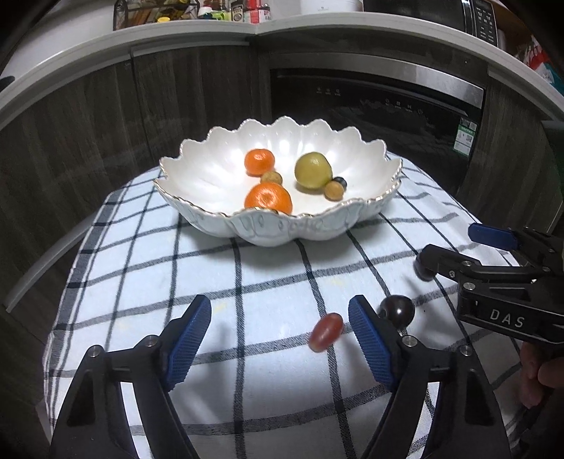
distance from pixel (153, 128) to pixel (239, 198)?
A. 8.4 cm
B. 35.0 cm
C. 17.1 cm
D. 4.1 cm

B.

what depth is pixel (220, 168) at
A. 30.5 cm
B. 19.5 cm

A.

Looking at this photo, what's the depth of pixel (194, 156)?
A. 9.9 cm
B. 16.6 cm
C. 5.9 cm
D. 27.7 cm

D.

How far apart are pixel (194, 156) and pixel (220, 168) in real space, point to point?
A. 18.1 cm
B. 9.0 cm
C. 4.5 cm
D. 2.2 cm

C.

